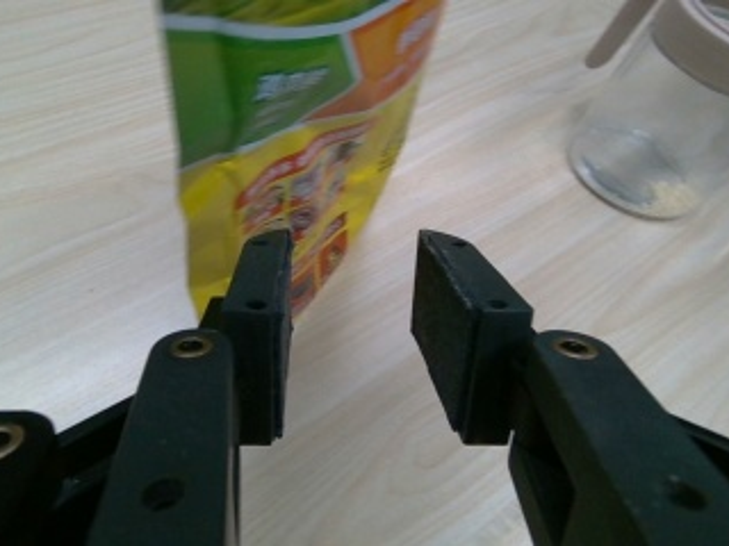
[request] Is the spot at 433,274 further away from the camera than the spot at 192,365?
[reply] Yes.
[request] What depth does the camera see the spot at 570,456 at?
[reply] I'd estimate 6.3 cm.
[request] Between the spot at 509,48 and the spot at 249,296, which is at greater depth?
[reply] That's the spot at 509,48.
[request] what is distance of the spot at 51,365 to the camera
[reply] It's 17.4 cm away.
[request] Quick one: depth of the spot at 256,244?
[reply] About 10.1 cm.
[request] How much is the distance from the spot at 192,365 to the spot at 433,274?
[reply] My estimate is 5.1 cm.
